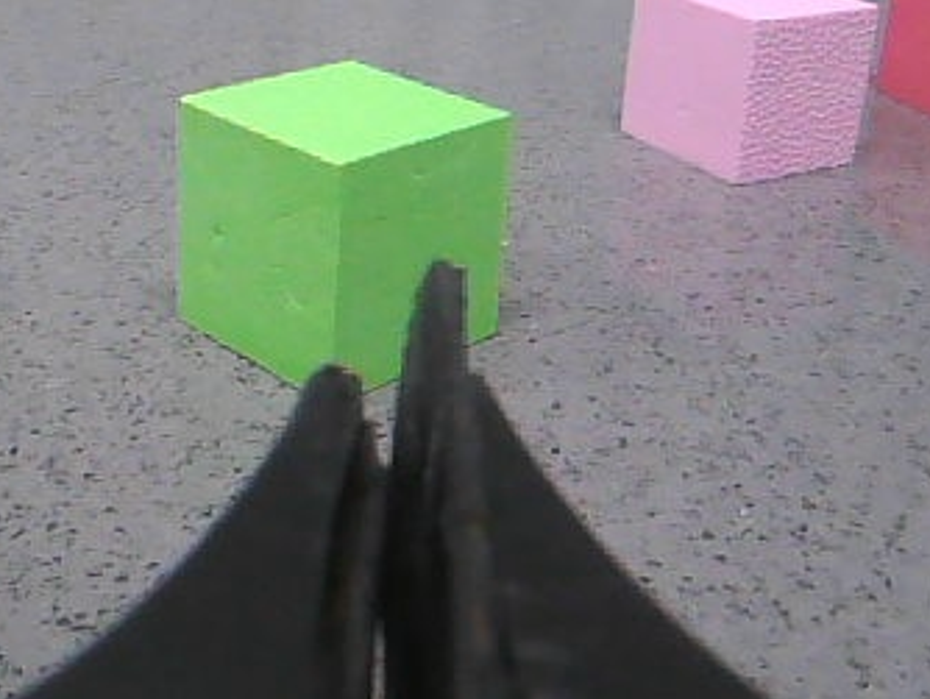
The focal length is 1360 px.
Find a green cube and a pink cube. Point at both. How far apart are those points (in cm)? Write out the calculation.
Green cube: at (338, 176), depth ~ 30.5 cm
Pink cube: at (747, 59), depth ~ 46.6 cm
Difference across the image ~ 13.6 cm
Depth difference = 46.6 - 30.5 = 16.1 cm
Straight-line distance = sqrt(difference across the image**2 + depth difference**2) = sqrt(13.6**2 + 16.1**2) = 21.1 cm
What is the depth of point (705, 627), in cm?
25.8
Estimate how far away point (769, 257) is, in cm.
42.2
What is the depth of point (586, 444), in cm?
31.5
